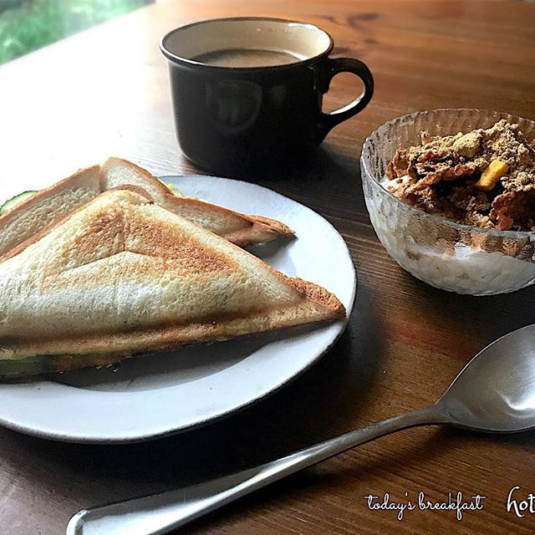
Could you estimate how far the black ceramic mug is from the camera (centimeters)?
about 50.8 centimeters
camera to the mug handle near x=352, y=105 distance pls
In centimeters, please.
about 54.4 centimeters
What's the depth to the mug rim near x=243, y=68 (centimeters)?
about 50.2 centimeters
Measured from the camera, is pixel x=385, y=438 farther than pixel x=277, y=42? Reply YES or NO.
NO
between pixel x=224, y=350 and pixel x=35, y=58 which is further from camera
pixel x=35, y=58
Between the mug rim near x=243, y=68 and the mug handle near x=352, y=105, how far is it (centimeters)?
about 7.3 centimeters
